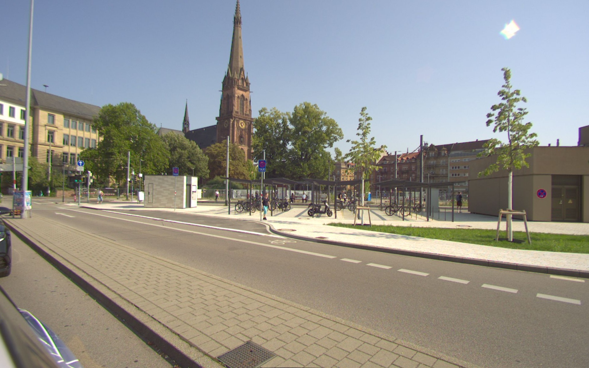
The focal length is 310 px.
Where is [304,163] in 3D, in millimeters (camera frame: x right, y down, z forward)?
(3179, -3932, 65161)

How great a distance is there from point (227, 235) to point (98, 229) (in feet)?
17.2

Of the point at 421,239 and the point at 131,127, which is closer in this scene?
the point at 421,239

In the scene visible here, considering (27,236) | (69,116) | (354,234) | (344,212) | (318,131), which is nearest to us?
(27,236)

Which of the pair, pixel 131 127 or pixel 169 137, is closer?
pixel 131 127

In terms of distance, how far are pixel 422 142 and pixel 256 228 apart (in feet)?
70.9

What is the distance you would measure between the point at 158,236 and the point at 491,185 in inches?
952

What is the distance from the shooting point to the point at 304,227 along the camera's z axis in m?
13.9

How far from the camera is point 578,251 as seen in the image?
867 centimetres

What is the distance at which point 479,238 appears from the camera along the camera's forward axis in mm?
12075

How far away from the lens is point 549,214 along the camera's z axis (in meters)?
18.6

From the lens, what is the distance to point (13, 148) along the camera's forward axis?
214 feet

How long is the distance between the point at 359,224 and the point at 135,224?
11552 mm

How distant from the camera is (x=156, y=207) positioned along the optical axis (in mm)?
26804

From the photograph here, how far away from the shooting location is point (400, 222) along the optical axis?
19024mm

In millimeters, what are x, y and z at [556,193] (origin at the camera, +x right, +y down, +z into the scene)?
(16470, 646, 18895)

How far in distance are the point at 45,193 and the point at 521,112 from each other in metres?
75.7

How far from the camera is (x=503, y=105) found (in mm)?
10747

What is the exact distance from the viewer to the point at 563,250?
856cm

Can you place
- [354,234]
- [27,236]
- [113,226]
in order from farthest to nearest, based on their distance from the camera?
[113,226], [354,234], [27,236]

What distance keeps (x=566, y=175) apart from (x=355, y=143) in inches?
557

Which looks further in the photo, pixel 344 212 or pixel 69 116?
pixel 69 116

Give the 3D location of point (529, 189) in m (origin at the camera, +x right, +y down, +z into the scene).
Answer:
(14.96, 0.39, 19.07)
